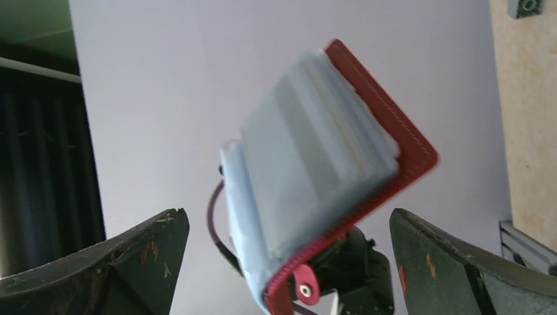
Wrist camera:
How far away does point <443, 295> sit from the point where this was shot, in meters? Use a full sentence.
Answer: From the lens, point <443, 295> is about 0.093 m away.
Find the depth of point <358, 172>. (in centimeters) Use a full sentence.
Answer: Point <358, 172> has a depth from the camera of 12.7 cm.
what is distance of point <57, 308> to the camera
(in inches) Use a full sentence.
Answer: The z-distance from the camera to point <57, 308> is 2.7 in.
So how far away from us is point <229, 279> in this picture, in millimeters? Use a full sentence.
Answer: In this image, the depth of point <229, 279> is roughly 816 mm.
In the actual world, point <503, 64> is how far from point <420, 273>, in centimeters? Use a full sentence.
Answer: Measured in 3D, the distance from point <503, 64> to point <420, 273> is 60.0 cm.
